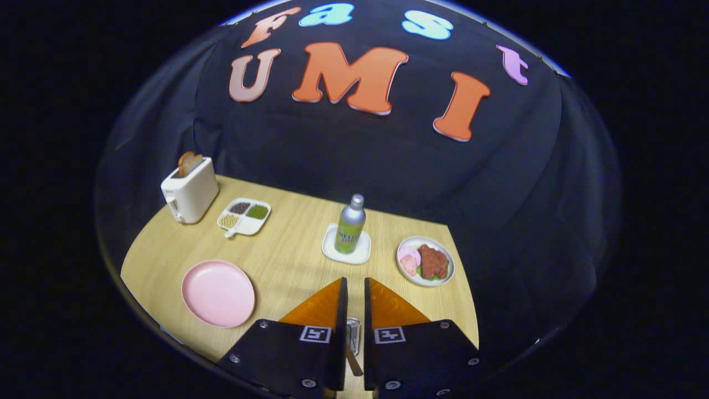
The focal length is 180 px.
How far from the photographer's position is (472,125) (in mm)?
454

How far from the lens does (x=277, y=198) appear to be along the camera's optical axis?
0.607 m

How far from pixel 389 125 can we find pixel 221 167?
0.971 m

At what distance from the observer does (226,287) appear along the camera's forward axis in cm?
28.7

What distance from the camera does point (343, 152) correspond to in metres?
0.617

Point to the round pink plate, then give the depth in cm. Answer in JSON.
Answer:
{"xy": [218, 292], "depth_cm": 26.7}

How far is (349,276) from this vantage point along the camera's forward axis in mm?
411

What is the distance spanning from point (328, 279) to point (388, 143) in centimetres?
50.0

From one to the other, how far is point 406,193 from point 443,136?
0.924ft

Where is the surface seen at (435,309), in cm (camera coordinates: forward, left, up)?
(35.3, -18.8, -29.2)

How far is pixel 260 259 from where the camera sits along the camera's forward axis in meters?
0.392

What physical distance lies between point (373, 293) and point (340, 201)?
0.659m

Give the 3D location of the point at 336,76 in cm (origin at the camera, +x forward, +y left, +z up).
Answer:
(43.0, 7.2, 47.7)

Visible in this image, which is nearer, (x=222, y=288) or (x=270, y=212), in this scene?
(x=222, y=288)

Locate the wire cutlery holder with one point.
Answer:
(353, 331)

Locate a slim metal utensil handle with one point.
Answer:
(353,363)

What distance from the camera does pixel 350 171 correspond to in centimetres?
66.2

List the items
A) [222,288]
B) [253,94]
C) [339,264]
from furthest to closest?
1. [253,94]
2. [339,264]
3. [222,288]

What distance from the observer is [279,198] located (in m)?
0.608

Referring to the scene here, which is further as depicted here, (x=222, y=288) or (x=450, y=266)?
(x=450, y=266)
